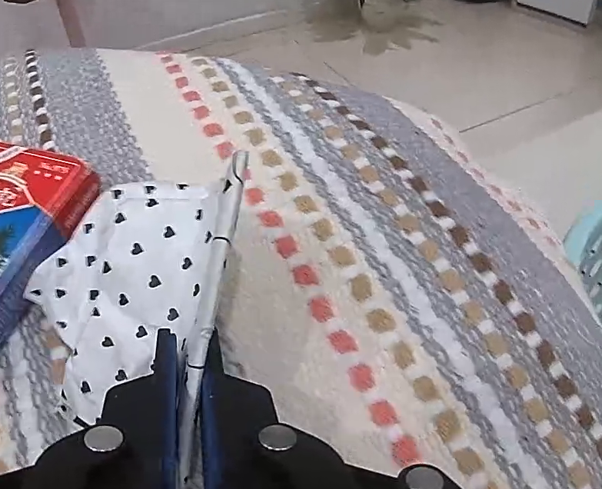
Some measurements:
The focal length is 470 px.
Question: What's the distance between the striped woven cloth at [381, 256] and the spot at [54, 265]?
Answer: approx. 4.1 inches

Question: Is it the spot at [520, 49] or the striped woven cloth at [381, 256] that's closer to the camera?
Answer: the striped woven cloth at [381, 256]

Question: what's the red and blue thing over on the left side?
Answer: it looks like a box or packet, only partly in view.

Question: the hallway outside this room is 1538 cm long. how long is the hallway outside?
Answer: 1538 cm

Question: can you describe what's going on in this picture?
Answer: a dark gripper is holding the edge of a white cloth with a small black print, over a surface covered by a striped woven cloth. a red and blue box sits at the left, and a pale, shiny floor shows in the background.

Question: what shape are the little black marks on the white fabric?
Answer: they're shaped like little hearts.

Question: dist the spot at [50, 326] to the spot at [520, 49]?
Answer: approx. 84.8 inches

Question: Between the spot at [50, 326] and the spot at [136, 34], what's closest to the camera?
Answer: the spot at [50, 326]

